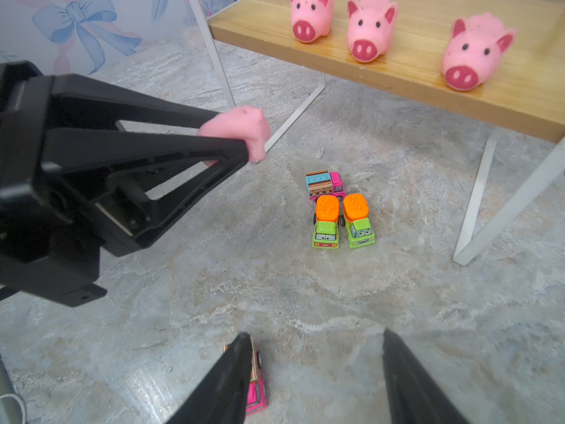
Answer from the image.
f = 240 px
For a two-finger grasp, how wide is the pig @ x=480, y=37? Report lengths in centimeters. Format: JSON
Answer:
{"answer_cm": 3.0}
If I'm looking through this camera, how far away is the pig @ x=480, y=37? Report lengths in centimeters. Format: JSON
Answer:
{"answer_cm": 13.3}
